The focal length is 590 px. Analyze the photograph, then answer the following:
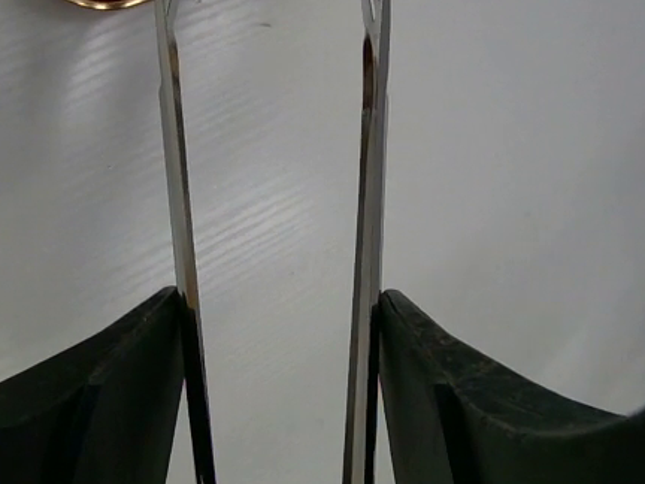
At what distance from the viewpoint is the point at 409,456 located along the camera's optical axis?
0.089 metres

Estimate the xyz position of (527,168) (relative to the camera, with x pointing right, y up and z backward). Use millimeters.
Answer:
(134, 48, -384)

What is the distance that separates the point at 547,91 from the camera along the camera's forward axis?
0.382m

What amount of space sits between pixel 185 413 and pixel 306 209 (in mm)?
111

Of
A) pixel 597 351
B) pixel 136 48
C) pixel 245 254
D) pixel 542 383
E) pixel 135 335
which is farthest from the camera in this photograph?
pixel 597 351

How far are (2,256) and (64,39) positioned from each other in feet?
0.273

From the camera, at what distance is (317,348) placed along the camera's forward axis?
0.309m

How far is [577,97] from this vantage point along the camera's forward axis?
40.2 cm

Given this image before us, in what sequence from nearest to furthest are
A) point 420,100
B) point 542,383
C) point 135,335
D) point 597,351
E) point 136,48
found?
point 135,335 → point 136,48 → point 420,100 → point 542,383 → point 597,351

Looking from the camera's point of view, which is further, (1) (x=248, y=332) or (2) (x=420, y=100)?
(2) (x=420, y=100)

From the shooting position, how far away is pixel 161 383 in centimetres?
10.7

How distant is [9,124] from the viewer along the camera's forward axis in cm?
20.4

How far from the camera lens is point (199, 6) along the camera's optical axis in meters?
0.236

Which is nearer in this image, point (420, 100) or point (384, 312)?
point (384, 312)

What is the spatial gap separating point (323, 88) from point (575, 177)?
22.9cm

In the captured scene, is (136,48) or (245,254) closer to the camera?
(136,48)

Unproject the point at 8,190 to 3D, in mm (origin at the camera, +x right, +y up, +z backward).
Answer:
(-115, 19, -208)

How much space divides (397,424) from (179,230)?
0.169 meters

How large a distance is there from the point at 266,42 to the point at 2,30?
0.351ft

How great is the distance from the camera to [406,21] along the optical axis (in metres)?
0.302

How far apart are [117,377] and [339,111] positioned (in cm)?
22.2

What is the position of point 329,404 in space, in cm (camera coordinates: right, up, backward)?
(0.3, -8.8, -32.2)

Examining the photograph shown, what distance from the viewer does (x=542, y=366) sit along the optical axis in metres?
0.439
